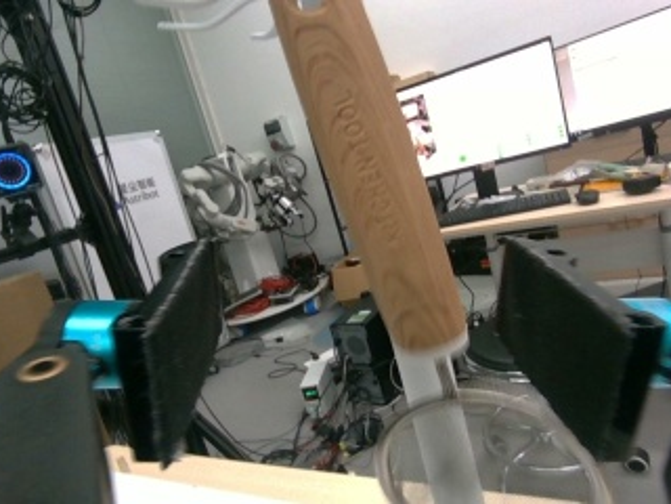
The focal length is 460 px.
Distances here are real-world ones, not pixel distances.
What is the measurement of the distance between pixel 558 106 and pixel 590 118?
0.164 m

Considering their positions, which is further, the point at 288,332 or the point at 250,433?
the point at 288,332

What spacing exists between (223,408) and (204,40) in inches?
97.42

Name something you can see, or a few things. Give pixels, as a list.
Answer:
- wooden handle (372, 177)

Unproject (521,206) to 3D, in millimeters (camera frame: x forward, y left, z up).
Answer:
(1546, -615, 150)

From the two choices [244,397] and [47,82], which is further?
[244,397]

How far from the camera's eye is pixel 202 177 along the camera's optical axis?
274.4cm

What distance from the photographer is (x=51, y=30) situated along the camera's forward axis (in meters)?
1.209

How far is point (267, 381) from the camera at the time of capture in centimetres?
217.5

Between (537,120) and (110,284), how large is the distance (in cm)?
151.8

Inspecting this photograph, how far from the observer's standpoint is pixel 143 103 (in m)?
2.820

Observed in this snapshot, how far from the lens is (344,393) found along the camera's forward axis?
72.08 inches

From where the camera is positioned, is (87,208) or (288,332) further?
(288,332)

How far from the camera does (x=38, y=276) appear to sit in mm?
1789

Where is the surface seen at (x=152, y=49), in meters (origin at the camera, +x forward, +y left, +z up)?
(2.955, 1.223, 1.348)

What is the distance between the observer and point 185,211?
7.879ft

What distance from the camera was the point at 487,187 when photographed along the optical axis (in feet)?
5.859

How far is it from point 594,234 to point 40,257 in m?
2.198
